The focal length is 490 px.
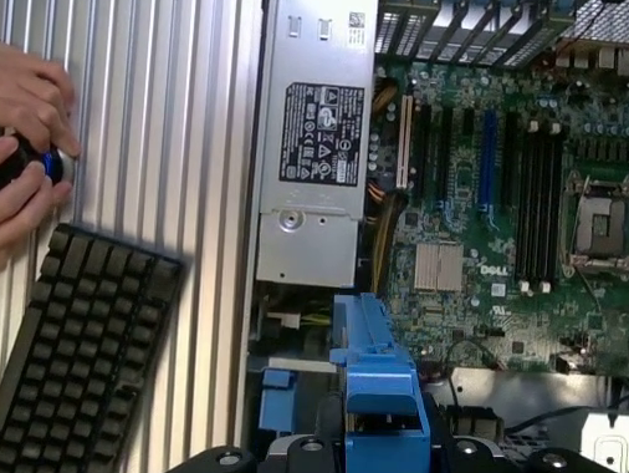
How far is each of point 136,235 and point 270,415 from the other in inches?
9.64

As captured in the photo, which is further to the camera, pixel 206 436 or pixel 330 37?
pixel 206 436

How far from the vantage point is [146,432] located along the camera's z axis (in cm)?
48.6

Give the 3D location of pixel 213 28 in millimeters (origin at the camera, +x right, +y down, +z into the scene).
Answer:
(-100, -206, 480)

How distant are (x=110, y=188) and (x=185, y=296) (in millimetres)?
129

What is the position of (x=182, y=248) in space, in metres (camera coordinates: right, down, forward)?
(-0.128, 0.011, 0.483)

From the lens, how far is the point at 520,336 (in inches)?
18.03

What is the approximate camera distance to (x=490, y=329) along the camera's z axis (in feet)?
1.498

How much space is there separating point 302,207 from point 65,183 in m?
0.281

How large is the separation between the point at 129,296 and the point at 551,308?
0.392 m

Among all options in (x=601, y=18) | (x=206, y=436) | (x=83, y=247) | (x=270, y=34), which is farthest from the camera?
(x=206, y=436)

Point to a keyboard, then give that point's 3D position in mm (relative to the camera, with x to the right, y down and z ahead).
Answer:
(65, 374), at (-223, 123, 452)

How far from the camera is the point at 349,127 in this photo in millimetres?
312

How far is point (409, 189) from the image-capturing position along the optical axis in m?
0.458

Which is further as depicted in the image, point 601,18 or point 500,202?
point 500,202

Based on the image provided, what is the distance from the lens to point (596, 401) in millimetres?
466

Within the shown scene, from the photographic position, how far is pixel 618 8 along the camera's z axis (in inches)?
13.28

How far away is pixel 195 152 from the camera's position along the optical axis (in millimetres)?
482
